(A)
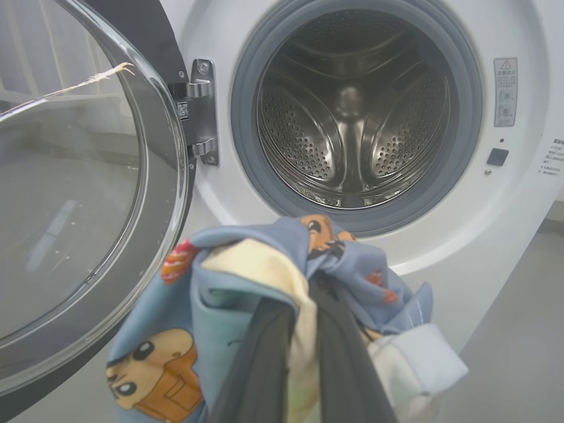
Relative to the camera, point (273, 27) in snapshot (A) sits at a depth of 0.319m.
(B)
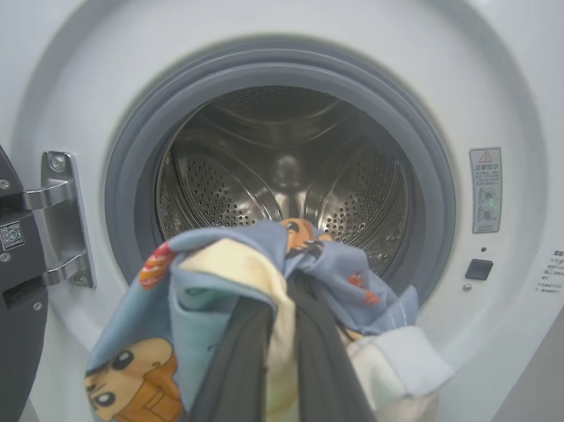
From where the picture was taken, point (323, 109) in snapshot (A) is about 0.414m away.
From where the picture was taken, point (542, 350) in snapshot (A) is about 0.603m away.
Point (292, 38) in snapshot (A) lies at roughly 0.326m from the camera.
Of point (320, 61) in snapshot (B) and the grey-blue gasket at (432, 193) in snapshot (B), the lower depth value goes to point (320, 61) in snapshot (B).
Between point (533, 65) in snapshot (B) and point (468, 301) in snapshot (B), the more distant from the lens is point (468, 301) in snapshot (B).
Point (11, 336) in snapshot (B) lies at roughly 0.214m from the camera.
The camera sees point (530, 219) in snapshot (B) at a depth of 0.237m.
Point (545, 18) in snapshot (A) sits 0.258m from the camera.
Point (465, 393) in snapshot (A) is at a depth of 0.519m.
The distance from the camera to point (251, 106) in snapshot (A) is 0.369m.
